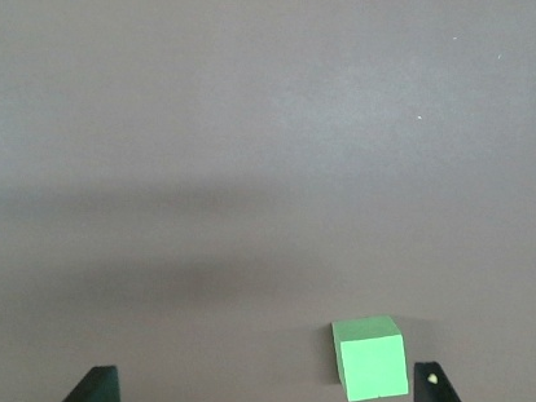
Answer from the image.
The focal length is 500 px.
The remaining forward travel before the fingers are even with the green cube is 29 centimetres.
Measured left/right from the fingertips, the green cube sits 8 centimetres right.
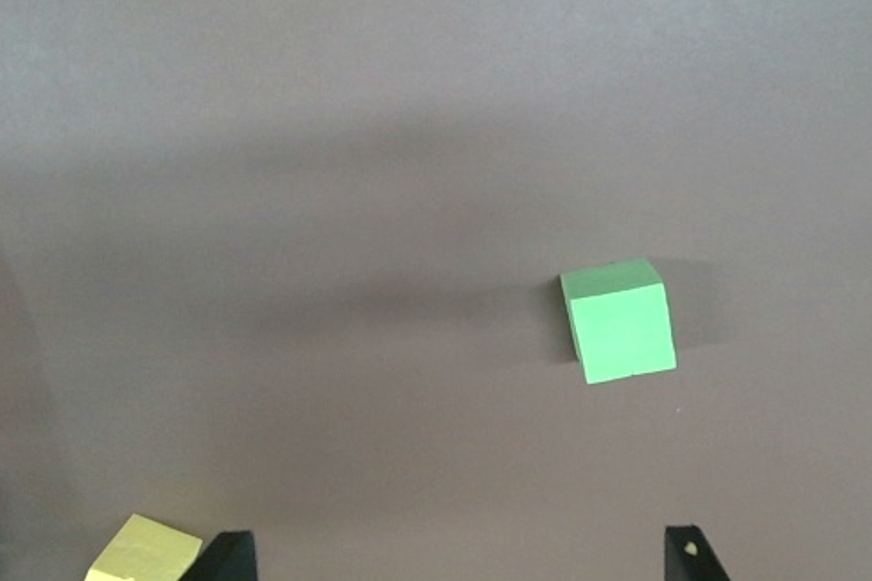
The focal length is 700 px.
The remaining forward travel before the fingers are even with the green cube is 27 centimetres.
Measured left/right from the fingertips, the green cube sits 8 centimetres right.
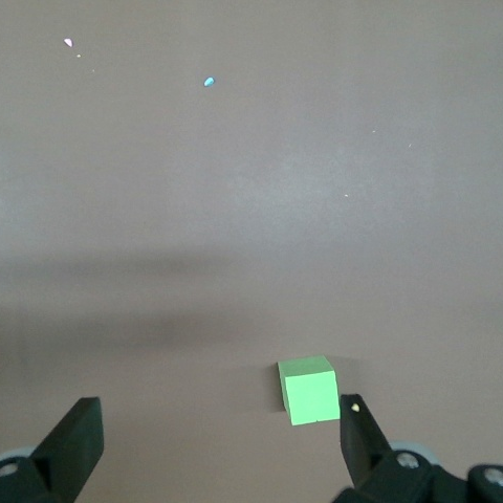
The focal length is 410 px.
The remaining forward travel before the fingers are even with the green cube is 30 centimetres.
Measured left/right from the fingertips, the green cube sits 8 centimetres right.
